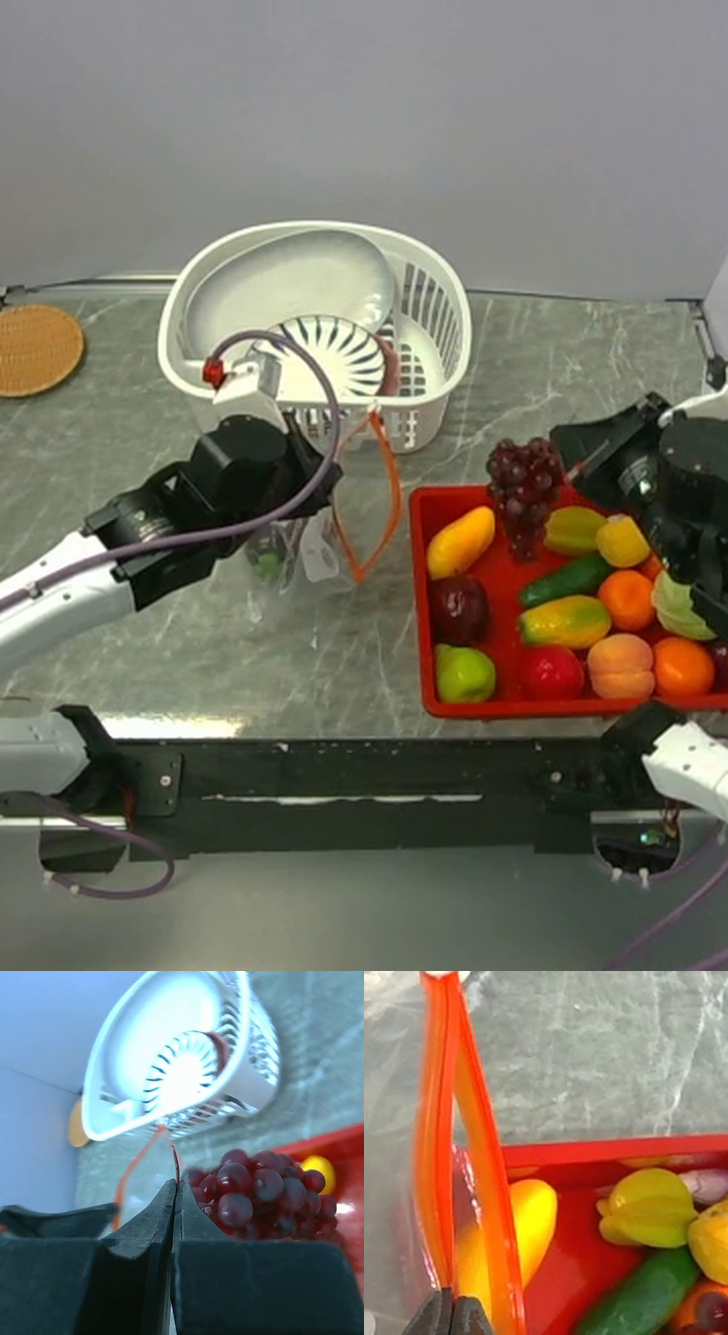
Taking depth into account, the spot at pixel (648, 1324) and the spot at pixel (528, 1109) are 18 centimetres apart.
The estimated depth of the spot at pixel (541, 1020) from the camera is 52 centimetres.
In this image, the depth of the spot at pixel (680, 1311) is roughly 49 centimetres.
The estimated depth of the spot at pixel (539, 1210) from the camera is 39 centimetres.
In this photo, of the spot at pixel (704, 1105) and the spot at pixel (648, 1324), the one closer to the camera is the spot at pixel (648, 1324).
